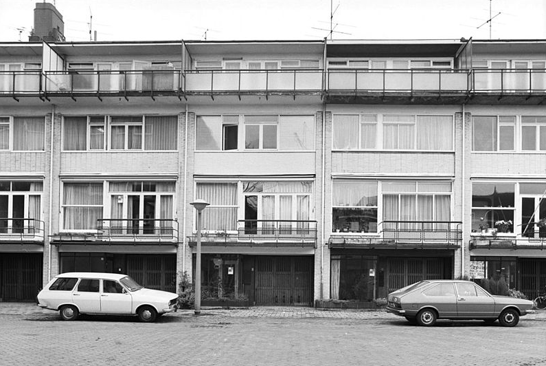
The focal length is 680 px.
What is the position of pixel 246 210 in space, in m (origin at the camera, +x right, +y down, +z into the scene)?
(-1.07, 1.11, 27.31)

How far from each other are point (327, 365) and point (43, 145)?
19.0 m

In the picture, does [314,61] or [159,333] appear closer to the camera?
[159,333]

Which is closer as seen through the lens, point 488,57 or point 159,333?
point 159,333

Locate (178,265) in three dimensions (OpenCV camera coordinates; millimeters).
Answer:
(-3723, 3248, 27031)

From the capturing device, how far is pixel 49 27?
30.0 meters

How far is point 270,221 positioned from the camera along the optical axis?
2705 cm

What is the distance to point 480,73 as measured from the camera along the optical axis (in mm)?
26408

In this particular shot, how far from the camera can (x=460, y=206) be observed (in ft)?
87.7

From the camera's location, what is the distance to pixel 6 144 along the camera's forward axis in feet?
91.4

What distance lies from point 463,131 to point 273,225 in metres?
8.40

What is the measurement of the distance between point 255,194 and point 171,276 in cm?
478

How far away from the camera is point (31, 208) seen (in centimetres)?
2765

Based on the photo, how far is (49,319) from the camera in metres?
21.7

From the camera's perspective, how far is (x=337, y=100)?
88.1 feet

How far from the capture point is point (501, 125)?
27003 millimetres

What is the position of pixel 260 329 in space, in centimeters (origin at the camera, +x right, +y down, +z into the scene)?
(-34, 402, 1872)

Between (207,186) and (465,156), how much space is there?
10.3 meters

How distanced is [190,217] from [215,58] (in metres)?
6.60

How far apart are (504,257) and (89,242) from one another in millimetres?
16245

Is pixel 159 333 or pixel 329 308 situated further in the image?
pixel 329 308
